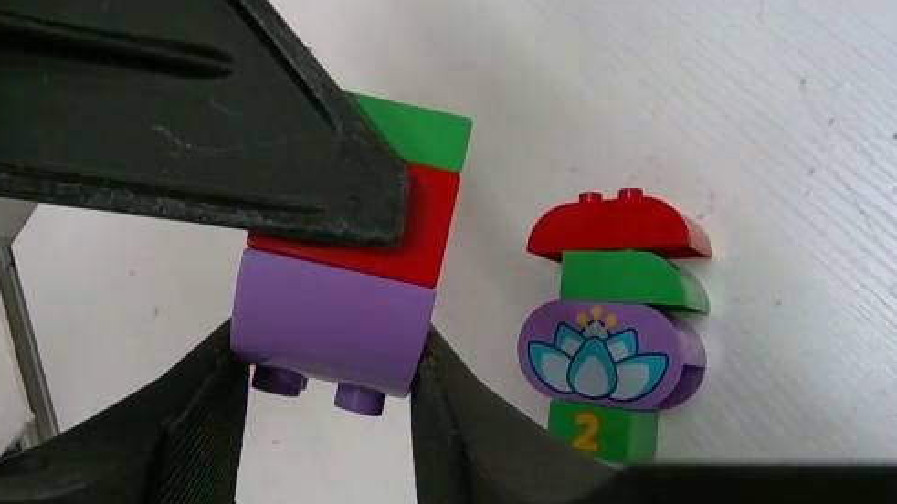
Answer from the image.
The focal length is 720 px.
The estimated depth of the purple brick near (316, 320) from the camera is 11.7 cm.
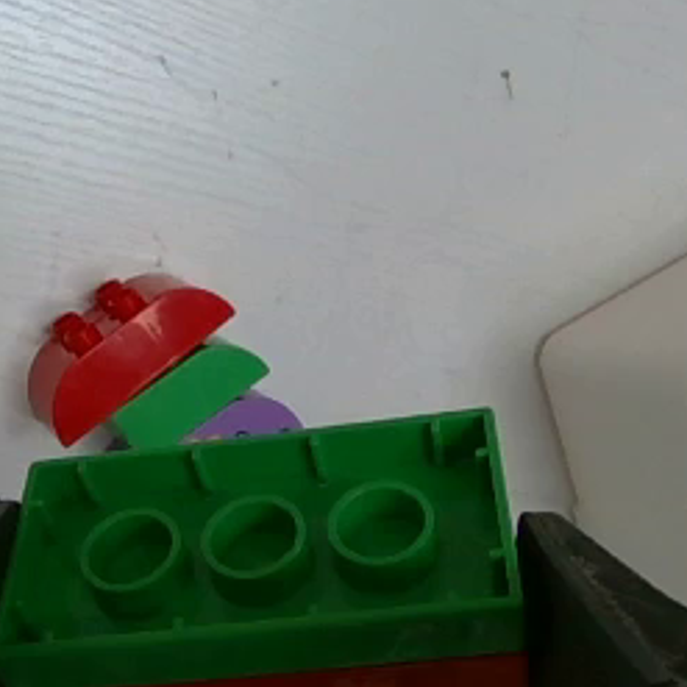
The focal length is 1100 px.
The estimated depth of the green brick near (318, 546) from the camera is 13.5 cm.
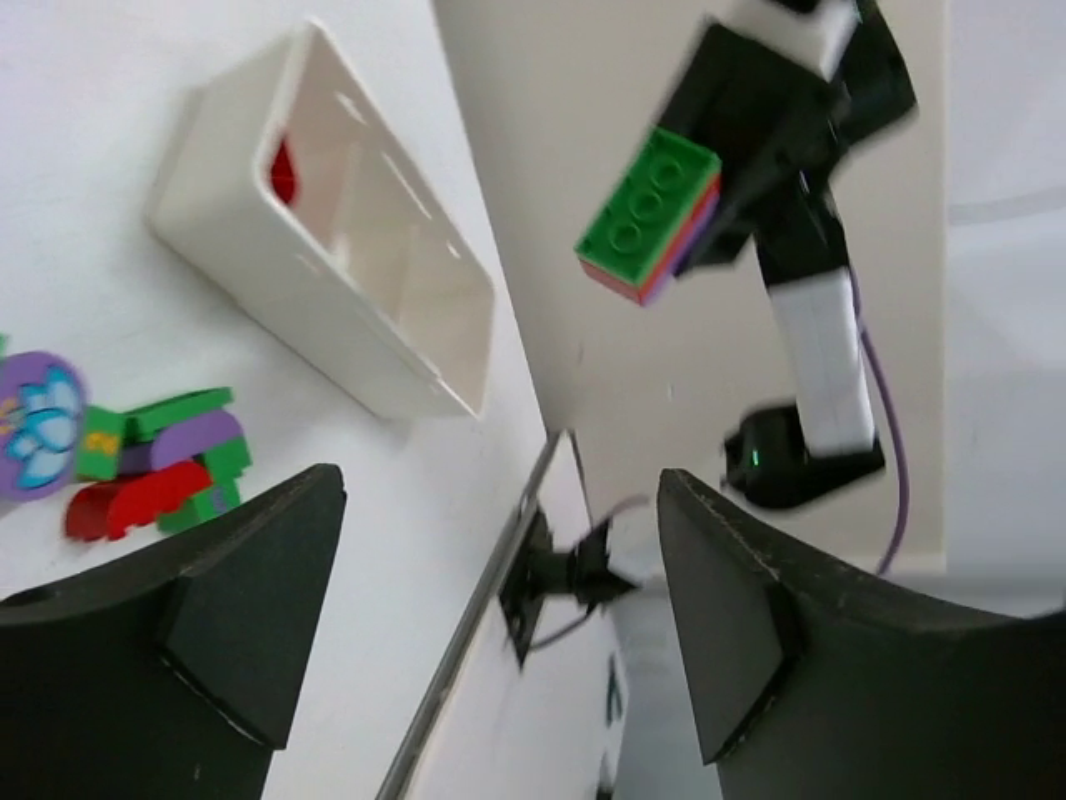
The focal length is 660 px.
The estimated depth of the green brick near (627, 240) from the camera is 27.5 cm.
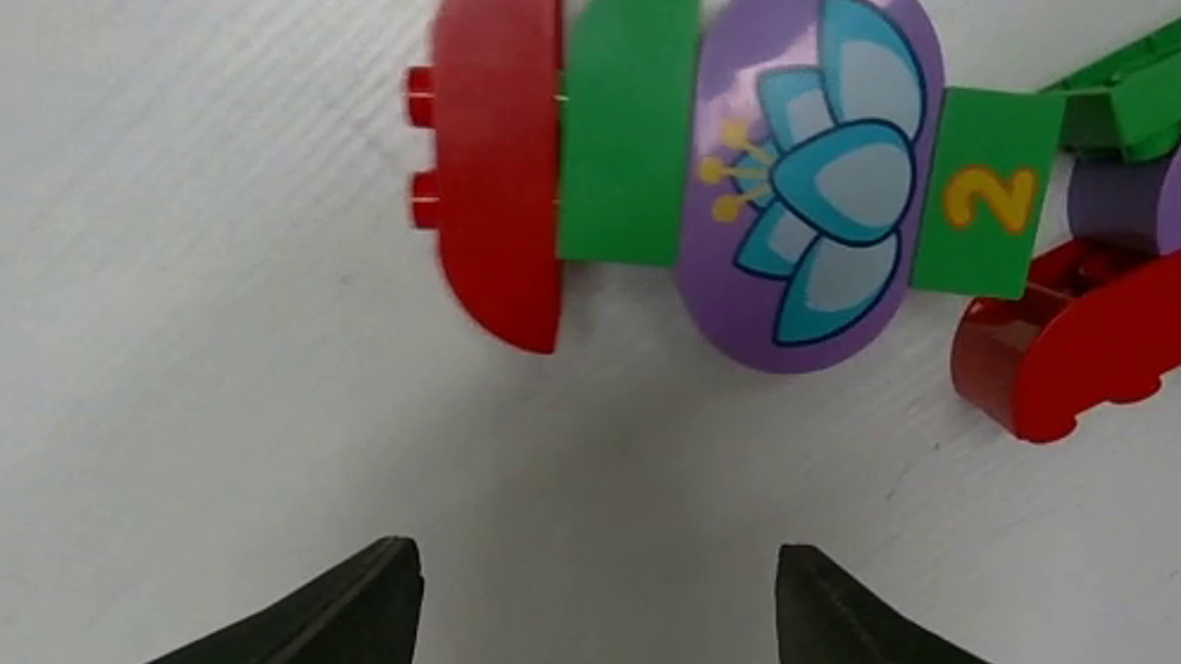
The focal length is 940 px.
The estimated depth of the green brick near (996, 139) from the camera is 14.5 cm.
